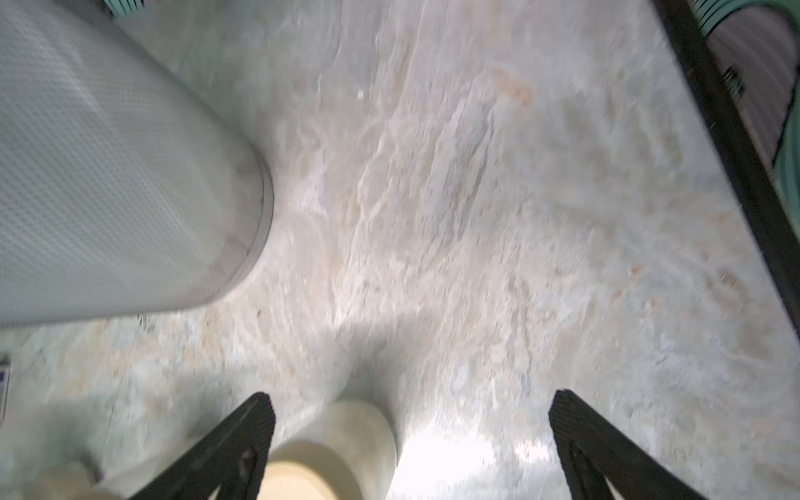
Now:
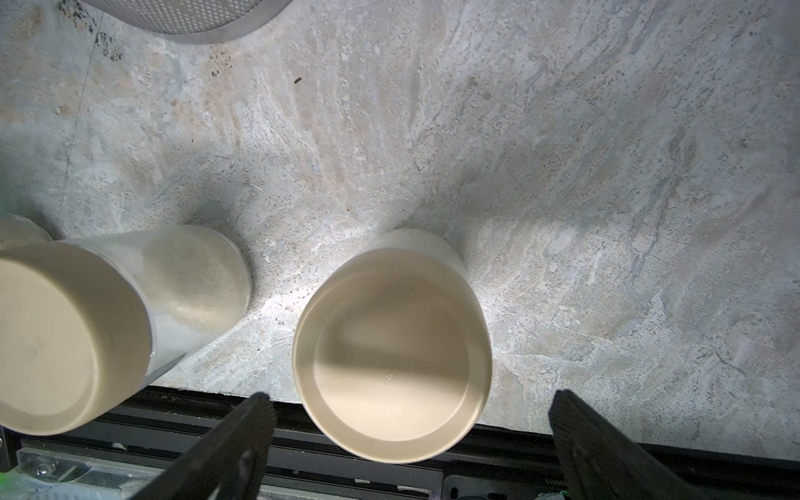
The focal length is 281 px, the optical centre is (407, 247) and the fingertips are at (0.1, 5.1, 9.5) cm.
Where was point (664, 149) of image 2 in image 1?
[506, 290]
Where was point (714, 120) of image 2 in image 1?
[530, 263]
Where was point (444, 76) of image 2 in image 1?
[348, 285]
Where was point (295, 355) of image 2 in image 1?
out of view
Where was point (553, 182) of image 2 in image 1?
[438, 335]
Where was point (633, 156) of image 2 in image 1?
[486, 301]
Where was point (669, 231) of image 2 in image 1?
[537, 348]
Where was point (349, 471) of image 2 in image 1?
out of view
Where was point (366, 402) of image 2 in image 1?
out of view
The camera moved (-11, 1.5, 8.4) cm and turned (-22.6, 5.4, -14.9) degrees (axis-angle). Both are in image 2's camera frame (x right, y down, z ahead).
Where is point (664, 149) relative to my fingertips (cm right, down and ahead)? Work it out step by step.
Match in image 1: (506, 290)
Lens distortion: small
Corrected for the turn = (506, 290) rotated by (22.6, -5.4, 14.9) degrees = (478, 199)
Disparity in x = 478 - 664 = -186 px
Pixels from centre = 478 - 407 = 71 px
Depth = (focal length * move right - pixels from centre * move ahead) / disparity = (281 * (-11) - 71 * 8.4) / (-186) = (-3091 - 596.4) / (-186) = -3687.4 / (-186) = 19.8 cm
Right of the camera ≈ 18.2 cm
Down from the camera ≈ -6.5 cm
Offset = (right, down, depth) - fingertips = (18.2, -6.5, 19.8) - (0.1, 5.1, 9.5) = (18.1, -11.6, 10.3) cm
Would the fingertips close on that exact spot? no
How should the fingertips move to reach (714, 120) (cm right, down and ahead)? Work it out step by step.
Match in image 1: (530, 263)
Lens distortion: small
Corrected for the turn = (530, 263) rotated by (22.6, -5.4, 14.9) degrees = (510, 180)
Disparity in x = 510 - 714 = -204 px
Pixels from centre = 510 - 407 = 103 px
Depth = (focal length * move right - pixels from centre * move ahead) / disparity = (281 * (-11) - 103 * 8.4) / (-204) = (-3091 - 865.2) / (-204) = -3956.2 / (-204) = 19.4 cm
Right of the camera ≈ 21.3 cm
Down from the camera ≈ -8.2 cm
Offset = (right, down, depth) - fingertips = (21.3, -8.2, 19.4) - (0.1, 5.1, 9.5) = (21.2, -13.3, 9.9) cm
Would the fingertips close on that exact spot? no
